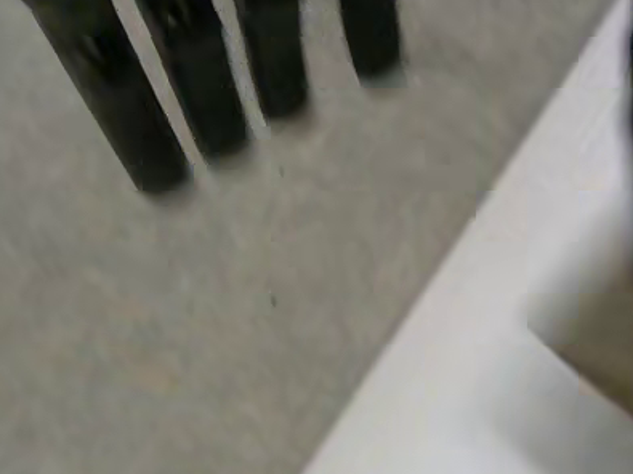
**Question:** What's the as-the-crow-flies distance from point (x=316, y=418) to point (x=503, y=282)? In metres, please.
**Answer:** 0.205 m

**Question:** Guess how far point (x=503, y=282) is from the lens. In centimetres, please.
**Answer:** 40.2 cm

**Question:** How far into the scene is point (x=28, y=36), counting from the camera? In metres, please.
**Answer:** 0.486 m

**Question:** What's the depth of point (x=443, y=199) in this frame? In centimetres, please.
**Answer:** 51.7 cm

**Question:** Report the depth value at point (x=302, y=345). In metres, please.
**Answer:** 0.511 m

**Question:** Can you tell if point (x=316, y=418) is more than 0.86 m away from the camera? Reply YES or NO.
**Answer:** NO

